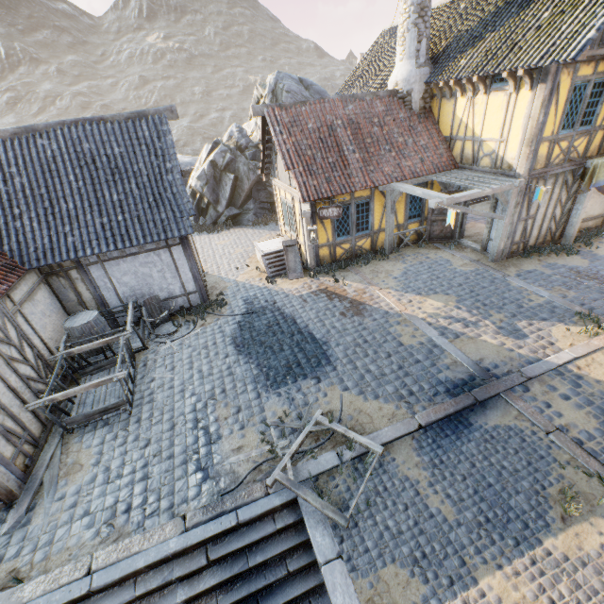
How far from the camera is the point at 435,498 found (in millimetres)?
5035

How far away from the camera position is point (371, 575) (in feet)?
14.2

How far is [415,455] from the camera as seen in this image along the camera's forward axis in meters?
5.67

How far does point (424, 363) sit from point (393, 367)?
2.54 ft

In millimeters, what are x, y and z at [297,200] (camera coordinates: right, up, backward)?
(-146, 3488, -10383)

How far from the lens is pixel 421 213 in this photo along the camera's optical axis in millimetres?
12773

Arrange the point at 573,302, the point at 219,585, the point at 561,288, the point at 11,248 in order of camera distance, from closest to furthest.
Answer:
1. the point at 219,585
2. the point at 11,248
3. the point at 573,302
4. the point at 561,288

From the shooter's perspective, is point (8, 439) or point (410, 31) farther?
point (410, 31)

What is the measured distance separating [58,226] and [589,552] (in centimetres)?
1262

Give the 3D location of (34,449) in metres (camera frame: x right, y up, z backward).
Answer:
(-5.74, -3.17, -6.48)

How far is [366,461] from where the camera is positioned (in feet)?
18.3

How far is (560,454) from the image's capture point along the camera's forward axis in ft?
17.7

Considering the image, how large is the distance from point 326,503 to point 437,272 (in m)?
8.87

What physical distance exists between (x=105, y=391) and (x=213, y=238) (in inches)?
435

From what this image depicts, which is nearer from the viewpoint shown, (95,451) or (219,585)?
(219,585)

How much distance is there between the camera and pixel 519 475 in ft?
17.0

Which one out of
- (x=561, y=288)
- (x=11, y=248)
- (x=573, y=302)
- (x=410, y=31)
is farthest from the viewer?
(x=410, y=31)

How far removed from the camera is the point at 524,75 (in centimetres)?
841

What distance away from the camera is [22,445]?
616 cm

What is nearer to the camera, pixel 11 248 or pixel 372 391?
pixel 372 391

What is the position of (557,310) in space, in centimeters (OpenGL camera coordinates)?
(725, -25, -858)

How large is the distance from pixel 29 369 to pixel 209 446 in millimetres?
4724

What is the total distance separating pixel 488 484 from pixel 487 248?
30.3 ft
